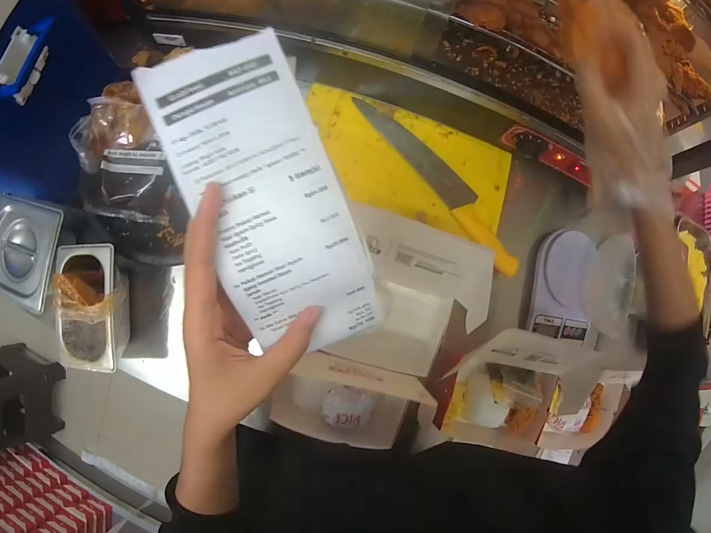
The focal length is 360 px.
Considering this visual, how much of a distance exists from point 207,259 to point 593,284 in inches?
23.88

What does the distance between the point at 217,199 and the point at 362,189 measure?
0.37m

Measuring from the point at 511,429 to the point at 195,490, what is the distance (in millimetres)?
461

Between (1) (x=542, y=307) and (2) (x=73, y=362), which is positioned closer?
(2) (x=73, y=362)

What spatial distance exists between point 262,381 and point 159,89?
17.1 centimetres

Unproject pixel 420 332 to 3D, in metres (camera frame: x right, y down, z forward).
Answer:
(0.097, 0.099, 0.527)

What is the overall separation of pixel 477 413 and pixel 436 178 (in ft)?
1.20

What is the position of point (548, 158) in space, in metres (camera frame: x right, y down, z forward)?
(0.309, -0.165, 0.493)

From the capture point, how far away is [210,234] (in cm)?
17.3

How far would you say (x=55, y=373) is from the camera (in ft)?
3.58

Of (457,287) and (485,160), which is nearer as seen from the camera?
(457,287)

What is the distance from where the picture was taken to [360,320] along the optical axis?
22.6cm

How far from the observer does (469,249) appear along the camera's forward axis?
0.39m

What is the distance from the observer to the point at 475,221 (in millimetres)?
521

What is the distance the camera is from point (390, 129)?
53.0 cm

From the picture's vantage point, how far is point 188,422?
0.21m

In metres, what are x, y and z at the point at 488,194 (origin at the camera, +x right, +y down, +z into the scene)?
(0.210, -0.110, 0.531)

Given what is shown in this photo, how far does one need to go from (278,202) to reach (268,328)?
0.08m

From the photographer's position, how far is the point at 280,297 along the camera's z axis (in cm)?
20.1

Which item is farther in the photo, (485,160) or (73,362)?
(485,160)

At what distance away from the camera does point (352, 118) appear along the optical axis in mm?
529
